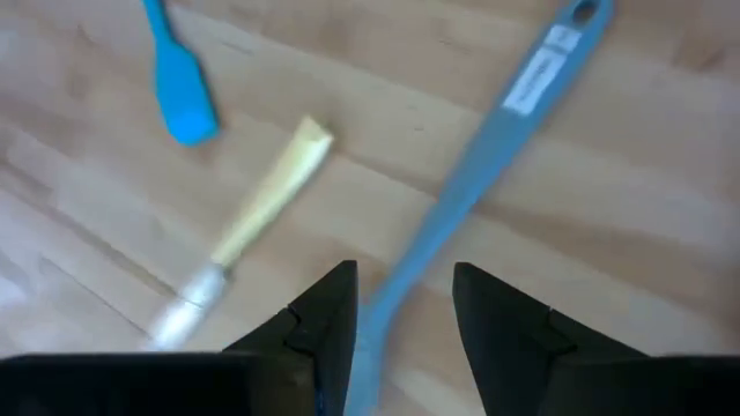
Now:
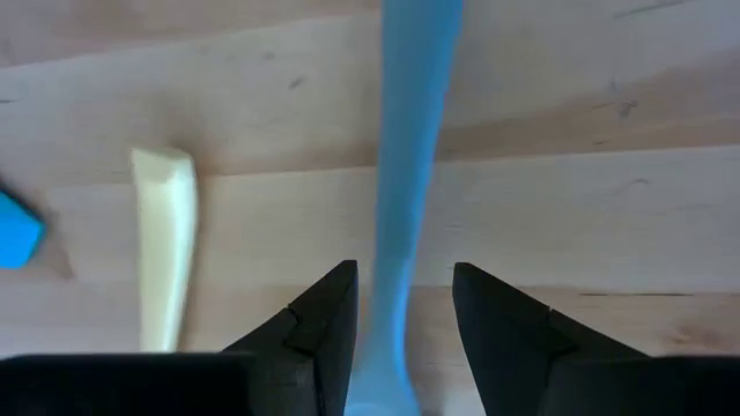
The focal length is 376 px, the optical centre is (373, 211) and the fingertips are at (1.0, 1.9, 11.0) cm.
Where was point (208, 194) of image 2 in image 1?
[327, 162]
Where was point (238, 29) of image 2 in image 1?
[403, 85]
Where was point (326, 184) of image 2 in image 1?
[403, 194]
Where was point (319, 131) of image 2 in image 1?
[415, 161]
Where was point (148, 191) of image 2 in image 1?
[301, 142]
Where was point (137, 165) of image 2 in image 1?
[303, 124]
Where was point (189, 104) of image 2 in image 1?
[349, 108]
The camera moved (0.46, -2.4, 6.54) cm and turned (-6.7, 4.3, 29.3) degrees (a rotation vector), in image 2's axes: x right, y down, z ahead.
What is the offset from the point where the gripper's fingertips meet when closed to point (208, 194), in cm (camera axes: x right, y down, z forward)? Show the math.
In image 1: (327, 162)
Lens distortion: small
Without the rotation = (327, 162) rotated by (6.7, -4.3, -29.3) degrees = (268, 155)
Parallax in x = 268 - 208 = 60 px
Pixels from centre = 268 - 373 = -105 px
Depth = (focal length * move right - pixels from centre * move ahead) / parallax = (376 * 0.46 - (-105) * 6.54) / 60 = (172.96 - (-686.7)) / 60 = 859.66 / 60 = 14.3 cm
Right of the camera = (x - centre x) * depth / focal length = (208 - 373) * 14.3 / 376 = -6.3 cm
Down from the camera = (y - centre y) * depth / focal length = (194 - 211) * 14.3 / 376 = -0.6 cm
From the fingertips = (right, down, depth) - fingertips = (-6.3, -0.6, 14.3) - (1.0, 1.9, 11.0) = (-7.3, -2.5, 3.3) cm
Is that point where the fingertips would close? no
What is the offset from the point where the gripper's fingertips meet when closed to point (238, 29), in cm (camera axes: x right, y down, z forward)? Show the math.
In image 1: (403, 85)
Lens distortion: small
Without the rotation = (403, 85) rotated by (6.7, -4.3, -29.3) degrees = (296, 44)
Parallax in x = 296 - 238 = 58 px
Pixels from centre = 296 - 373 = -77 px
Depth = (focal length * move right - pixels from centre * move ahead) / parallax = (376 * 0.46 - (-77) * 6.54) / 58 = (172.96 - (-503.58)) / 58 = 676.54 / 58 = 11.7 cm
Right of the camera = (x - centre x) * depth / focal length = (238 - 373) * 11.7 / 376 = -4.2 cm
Down from the camera = (y - centre y) * depth / focal length = (29 - 211) * 11.7 / 376 = -5.7 cm
From the fingertips = (right, down, depth) - fingertips = (-4.2, -5.7, 11.7) - (1.0, 1.9, 11.0) = (-5.2, -7.6, 0.7) cm
Is that point where the fingertips would close? no
